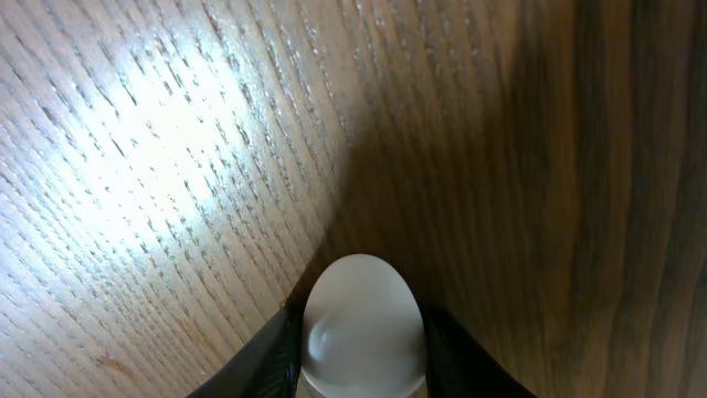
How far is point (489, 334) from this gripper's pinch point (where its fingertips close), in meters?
0.038

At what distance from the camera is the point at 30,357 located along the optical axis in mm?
103

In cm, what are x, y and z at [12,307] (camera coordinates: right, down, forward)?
(-9.0, 2.8, 9.3)

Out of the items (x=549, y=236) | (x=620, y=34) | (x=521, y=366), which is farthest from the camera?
(x=521, y=366)

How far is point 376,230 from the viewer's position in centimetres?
8.2

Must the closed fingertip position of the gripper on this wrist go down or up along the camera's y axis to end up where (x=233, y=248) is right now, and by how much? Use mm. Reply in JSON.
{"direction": "up", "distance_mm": 22}

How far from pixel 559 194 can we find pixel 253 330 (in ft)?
0.273

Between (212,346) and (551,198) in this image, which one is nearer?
(551,198)

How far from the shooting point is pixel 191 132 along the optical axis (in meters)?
0.071

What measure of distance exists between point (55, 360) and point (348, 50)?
4.72 inches

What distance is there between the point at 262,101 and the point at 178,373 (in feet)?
0.286

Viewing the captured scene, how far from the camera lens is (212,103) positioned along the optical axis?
0.068 metres

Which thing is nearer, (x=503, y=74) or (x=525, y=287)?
(x=503, y=74)

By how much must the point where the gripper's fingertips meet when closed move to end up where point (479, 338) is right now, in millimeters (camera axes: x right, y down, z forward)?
(35, 5, 4)

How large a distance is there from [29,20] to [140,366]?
0.091m

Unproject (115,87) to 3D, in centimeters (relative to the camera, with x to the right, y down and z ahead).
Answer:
(-4.5, -2.1, 6.7)

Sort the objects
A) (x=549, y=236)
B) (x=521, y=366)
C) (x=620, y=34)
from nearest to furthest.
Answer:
(x=620, y=34), (x=549, y=236), (x=521, y=366)

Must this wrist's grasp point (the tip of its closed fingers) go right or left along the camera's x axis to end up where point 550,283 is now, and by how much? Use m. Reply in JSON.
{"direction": "right", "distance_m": 0.050}

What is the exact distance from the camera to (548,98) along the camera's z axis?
6.8cm

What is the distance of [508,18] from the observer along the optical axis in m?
0.062

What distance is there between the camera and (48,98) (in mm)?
68

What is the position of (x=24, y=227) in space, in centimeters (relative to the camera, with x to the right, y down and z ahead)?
(-7.6, 0.6, 8.1)

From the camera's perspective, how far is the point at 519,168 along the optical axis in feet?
0.246

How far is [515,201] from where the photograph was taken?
0.079 m

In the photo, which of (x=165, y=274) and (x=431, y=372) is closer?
(x=431, y=372)

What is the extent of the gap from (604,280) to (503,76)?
0.060 meters

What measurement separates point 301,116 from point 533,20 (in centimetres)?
4.5
